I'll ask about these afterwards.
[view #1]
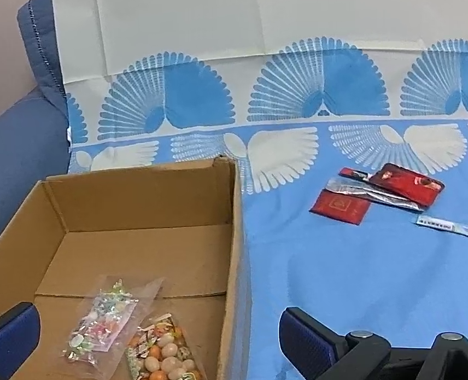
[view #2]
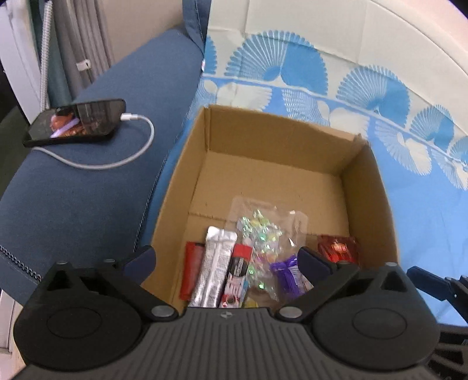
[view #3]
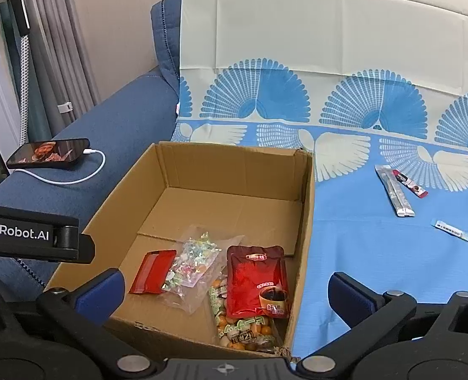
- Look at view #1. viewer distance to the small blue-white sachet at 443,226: 53.2 cm
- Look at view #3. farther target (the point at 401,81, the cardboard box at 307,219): the point at 401,81
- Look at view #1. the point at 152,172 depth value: 52.8 cm
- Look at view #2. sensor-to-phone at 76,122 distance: 23.1 cm
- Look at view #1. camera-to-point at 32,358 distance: 40.1 cm
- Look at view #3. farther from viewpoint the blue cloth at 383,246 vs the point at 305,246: the blue cloth at 383,246
